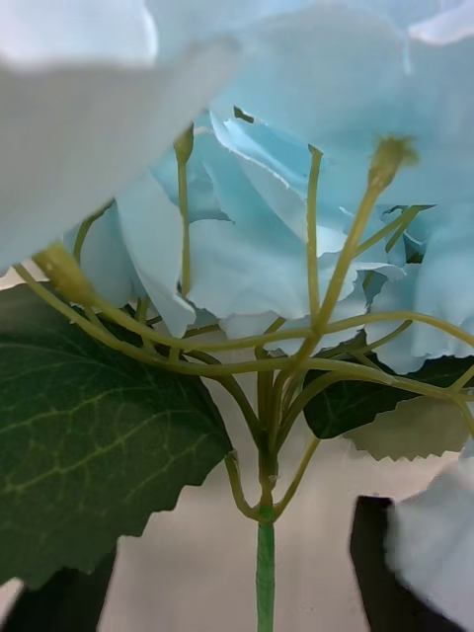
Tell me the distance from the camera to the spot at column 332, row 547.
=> About 13.6cm.
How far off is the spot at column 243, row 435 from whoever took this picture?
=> About 12.6cm.
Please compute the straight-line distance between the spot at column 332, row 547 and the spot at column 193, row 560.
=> About 4.9cm.
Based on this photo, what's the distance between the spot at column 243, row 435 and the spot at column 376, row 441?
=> About 4.7cm.
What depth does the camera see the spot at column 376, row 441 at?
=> About 13.3cm.
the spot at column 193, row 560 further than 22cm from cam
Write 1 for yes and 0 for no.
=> 0
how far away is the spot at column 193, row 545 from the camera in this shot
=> About 12.8cm.
